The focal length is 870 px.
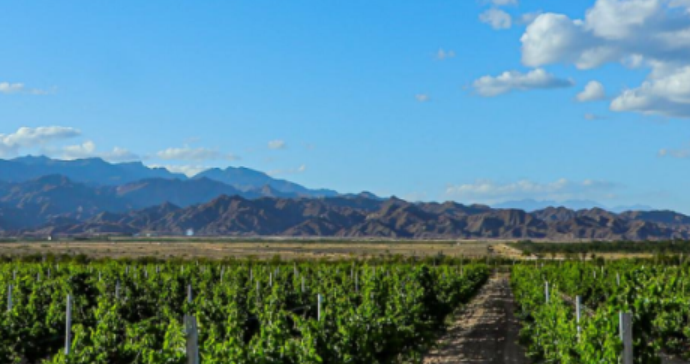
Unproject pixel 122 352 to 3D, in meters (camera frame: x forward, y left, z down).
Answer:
(16.97, 4.42, 3.40)

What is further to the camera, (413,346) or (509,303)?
(509,303)

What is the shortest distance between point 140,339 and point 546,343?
30.6ft

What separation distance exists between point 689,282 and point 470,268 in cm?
1945

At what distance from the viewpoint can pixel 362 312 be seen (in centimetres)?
2116

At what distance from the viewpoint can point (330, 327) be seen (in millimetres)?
19037

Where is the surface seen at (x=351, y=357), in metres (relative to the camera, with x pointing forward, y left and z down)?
(17.64, -0.05, 3.44)

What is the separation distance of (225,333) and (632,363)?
10.3 meters

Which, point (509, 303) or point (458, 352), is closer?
point (458, 352)

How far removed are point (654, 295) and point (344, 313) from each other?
13247 mm

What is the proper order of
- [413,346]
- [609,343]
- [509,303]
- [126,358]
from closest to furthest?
[609,343]
[126,358]
[413,346]
[509,303]

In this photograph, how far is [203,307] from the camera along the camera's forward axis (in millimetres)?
24546

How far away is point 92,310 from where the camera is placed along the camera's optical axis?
25.2 meters

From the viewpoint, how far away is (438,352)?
26.6 meters

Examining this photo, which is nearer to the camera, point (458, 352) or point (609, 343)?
point (609, 343)

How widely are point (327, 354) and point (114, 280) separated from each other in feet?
60.4

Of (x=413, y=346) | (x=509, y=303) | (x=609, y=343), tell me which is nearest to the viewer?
(x=609, y=343)

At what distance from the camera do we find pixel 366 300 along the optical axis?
24502 mm

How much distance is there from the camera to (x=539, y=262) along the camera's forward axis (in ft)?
262

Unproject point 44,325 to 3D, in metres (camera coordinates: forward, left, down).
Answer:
(20.76, 7.38, 3.57)

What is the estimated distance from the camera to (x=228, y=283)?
33462mm

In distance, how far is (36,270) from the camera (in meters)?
40.4

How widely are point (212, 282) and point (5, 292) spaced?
10.3m
